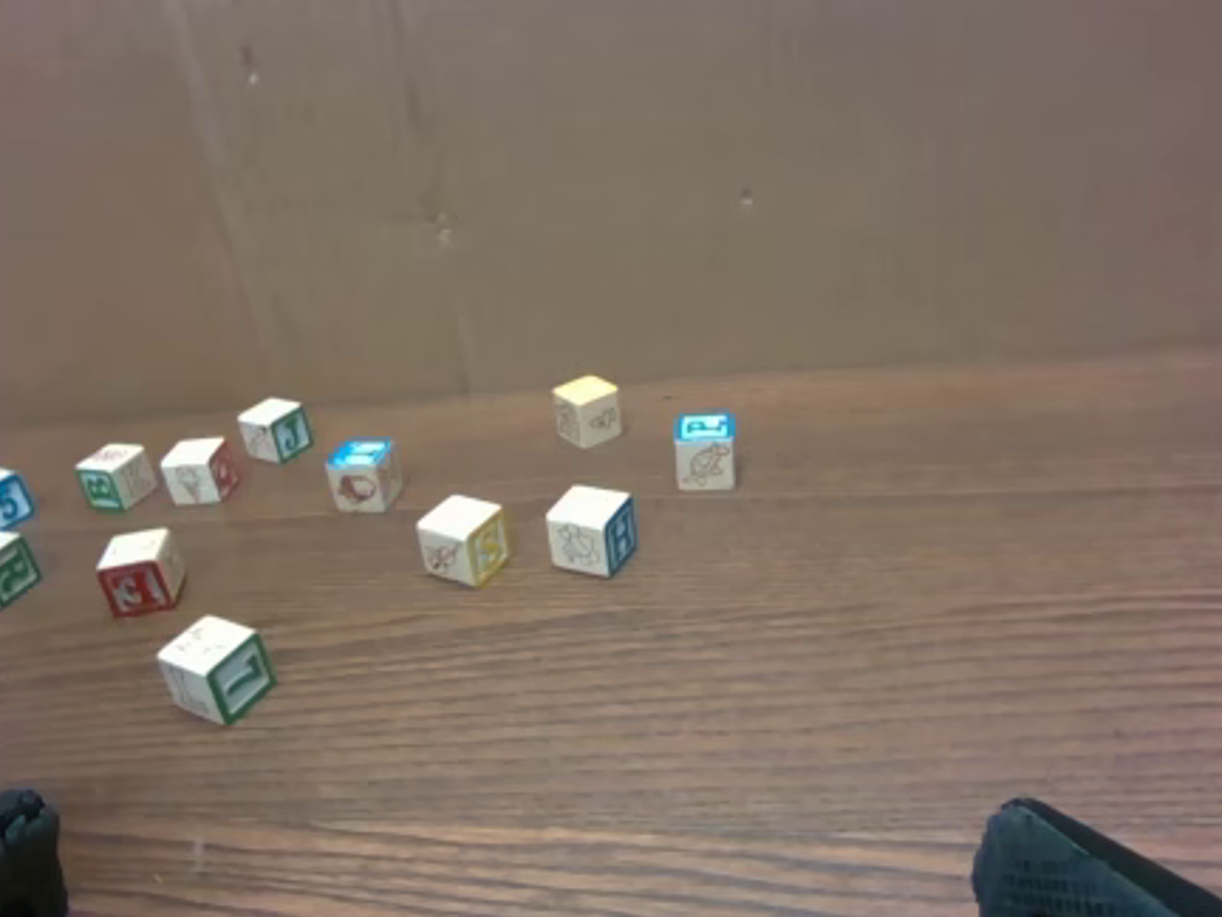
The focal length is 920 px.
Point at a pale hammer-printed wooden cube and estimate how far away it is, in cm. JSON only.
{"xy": [213, 663], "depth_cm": 36.4}
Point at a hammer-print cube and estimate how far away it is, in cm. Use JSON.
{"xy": [142, 564], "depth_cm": 44.5}
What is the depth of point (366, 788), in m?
0.34
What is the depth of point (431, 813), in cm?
32.2
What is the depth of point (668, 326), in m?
0.60
